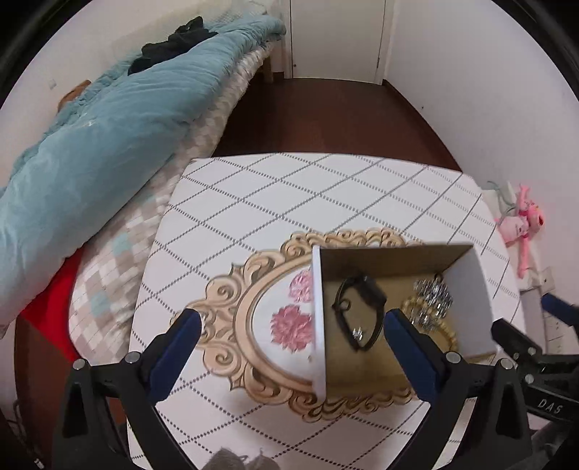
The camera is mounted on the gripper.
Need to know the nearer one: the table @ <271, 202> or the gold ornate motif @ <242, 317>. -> gold ornate motif
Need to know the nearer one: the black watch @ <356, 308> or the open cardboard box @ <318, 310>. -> open cardboard box
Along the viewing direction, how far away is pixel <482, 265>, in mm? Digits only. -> 165
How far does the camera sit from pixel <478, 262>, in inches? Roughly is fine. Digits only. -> 7
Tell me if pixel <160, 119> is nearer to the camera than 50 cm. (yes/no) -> yes
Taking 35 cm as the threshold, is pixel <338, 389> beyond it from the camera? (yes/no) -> no
